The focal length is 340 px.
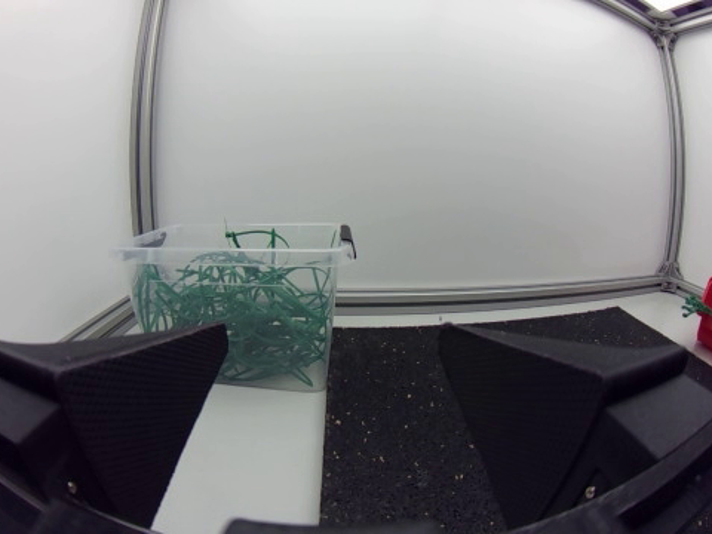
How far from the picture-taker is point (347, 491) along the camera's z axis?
22.3cm

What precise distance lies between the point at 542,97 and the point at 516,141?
12.9 cm

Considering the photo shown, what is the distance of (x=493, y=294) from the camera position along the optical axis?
24.54 inches

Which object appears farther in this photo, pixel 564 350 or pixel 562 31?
pixel 562 31

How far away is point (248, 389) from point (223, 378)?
3.3 cm

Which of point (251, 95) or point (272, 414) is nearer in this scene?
point (272, 414)

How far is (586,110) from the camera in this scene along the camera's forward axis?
0.581 meters

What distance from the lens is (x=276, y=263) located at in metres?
0.311

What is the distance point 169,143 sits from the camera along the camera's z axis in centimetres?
55.6

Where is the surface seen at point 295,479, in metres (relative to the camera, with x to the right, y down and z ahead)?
(-0.047, 0.184, 0.244)

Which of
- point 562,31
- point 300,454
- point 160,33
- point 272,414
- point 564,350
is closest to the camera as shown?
point 564,350

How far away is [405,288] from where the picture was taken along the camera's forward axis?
64.1cm

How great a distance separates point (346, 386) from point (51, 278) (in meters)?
0.429

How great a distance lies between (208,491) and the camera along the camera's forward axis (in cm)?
21.5

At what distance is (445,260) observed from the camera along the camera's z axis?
64.6 centimetres

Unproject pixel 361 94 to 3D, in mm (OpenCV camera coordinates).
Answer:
(13, -315, 559)

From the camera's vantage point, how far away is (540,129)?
1.936ft

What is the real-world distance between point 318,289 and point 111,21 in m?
0.591

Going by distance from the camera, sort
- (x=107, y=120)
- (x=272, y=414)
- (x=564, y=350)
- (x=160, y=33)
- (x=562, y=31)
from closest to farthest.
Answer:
(x=564, y=350)
(x=272, y=414)
(x=107, y=120)
(x=160, y=33)
(x=562, y=31)

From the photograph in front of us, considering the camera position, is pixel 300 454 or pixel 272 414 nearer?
pixel 300 454

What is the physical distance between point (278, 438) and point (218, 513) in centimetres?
10.7

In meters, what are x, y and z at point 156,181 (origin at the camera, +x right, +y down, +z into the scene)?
(-0.397, -0.166, 0.571)

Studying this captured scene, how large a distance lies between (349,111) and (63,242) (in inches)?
20.93
